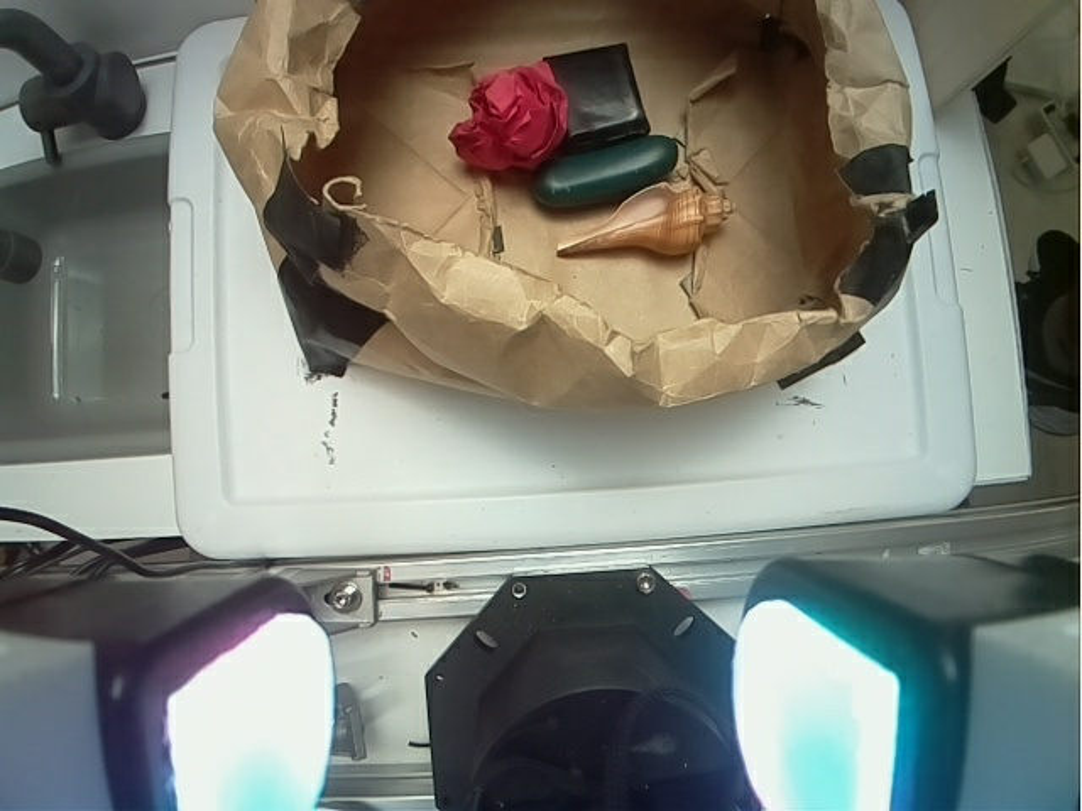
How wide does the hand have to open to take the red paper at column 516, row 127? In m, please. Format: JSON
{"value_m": 0.057}
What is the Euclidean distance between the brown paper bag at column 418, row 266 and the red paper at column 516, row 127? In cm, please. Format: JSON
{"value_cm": 11.2}
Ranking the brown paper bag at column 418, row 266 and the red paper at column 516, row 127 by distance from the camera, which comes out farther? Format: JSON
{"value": "red paper"}
